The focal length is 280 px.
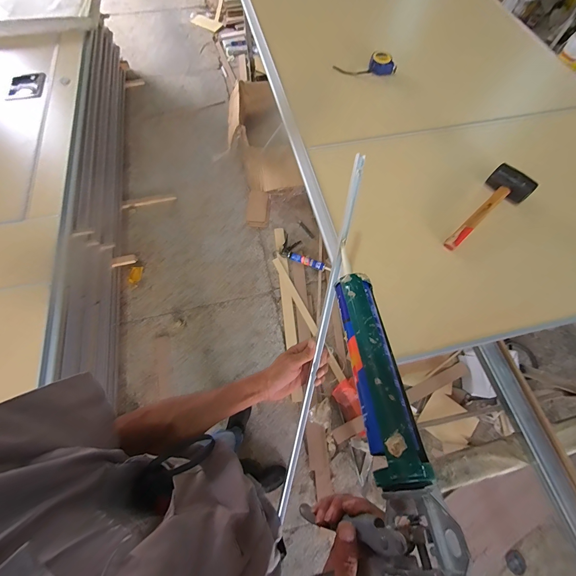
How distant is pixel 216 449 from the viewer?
18.28 inches

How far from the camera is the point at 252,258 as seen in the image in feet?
5.98

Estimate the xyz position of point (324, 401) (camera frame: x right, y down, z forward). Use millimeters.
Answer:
(187, 589, 1459)

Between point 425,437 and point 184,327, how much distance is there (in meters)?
1.43

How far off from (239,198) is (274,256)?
1.751 ft

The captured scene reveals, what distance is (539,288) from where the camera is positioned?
0.66 meters

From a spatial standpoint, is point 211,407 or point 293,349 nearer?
point 211,407

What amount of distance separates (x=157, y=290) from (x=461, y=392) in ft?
6.09

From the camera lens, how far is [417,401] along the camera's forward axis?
58.16 inches

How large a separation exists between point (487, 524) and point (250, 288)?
163.5 cm

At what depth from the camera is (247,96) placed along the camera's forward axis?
192.3 centimetres

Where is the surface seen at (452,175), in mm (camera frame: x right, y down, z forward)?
(501, -344, 856)

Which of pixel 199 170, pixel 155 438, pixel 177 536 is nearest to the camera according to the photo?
pixel 177 536

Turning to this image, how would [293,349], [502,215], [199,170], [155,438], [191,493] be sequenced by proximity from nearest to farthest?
[191,493] → [155,438] → [293,349] → [502,215] → [199,170]

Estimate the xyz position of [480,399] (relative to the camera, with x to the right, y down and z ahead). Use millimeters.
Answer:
(1042, 603, 1517)

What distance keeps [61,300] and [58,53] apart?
69.73 inches

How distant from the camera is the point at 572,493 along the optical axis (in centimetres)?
59.7

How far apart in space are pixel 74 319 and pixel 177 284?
56.4 centimetres

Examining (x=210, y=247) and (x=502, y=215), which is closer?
(x=502, y=215)

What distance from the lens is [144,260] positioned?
5.851ft

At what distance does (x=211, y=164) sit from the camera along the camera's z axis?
2148mm

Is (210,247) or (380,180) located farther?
(210,247)

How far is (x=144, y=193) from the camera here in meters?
2.05
